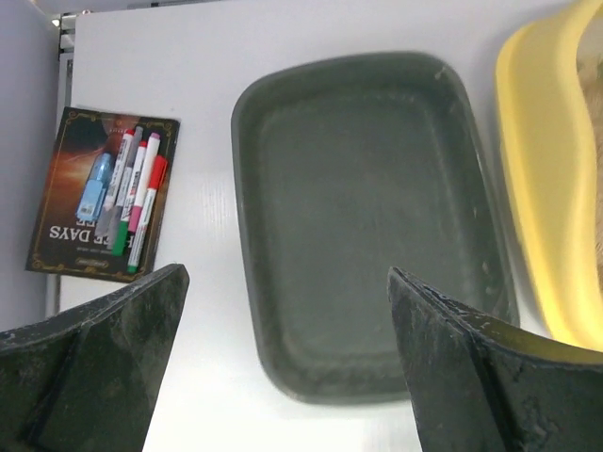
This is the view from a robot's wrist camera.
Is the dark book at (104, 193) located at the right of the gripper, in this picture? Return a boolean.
False
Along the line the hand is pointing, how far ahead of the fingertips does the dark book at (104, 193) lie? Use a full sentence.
The remaining forward travel before the fingers are even with the dark book at (104, 193) is 23.3 centimeters.
